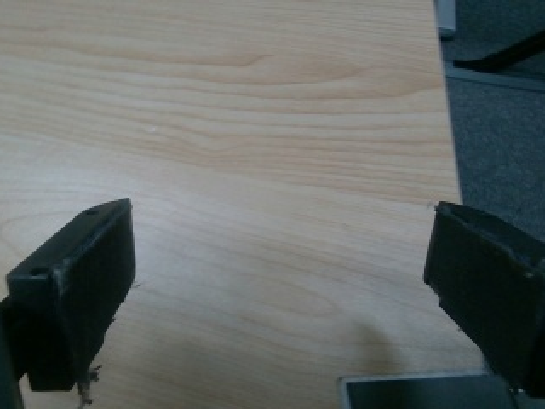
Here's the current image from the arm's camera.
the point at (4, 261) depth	0.12 metres
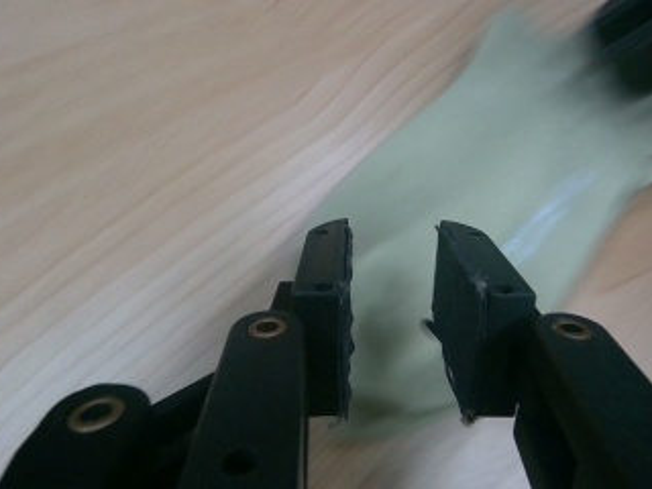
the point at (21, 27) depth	0.18 metres
